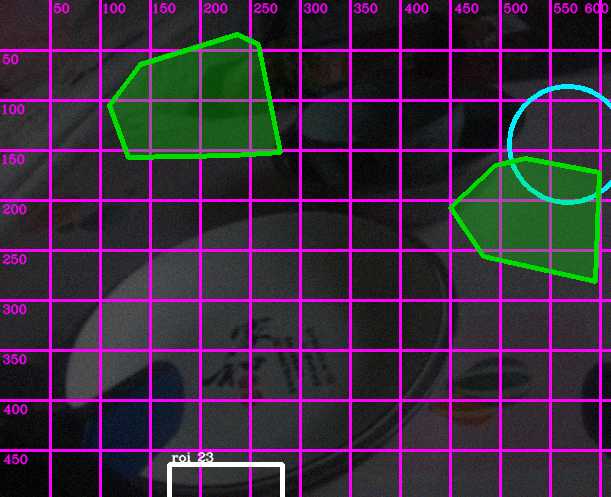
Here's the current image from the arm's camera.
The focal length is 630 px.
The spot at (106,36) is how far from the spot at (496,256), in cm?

Approximately 80.4 cm

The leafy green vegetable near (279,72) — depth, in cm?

Approximately 70.6 cm

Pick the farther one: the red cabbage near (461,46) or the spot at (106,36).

The spot at (106,36)

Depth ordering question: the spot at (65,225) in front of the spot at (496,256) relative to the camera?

No

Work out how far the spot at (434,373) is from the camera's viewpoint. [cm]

Approximately 24.5 cm

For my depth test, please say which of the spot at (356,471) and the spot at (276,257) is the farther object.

The spot at (276,257)

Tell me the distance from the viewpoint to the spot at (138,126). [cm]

Approximately 73.4 cm

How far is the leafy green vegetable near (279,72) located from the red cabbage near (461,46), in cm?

Approximately 20.7 cm

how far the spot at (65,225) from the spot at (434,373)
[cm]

Approximately 39.8 cm

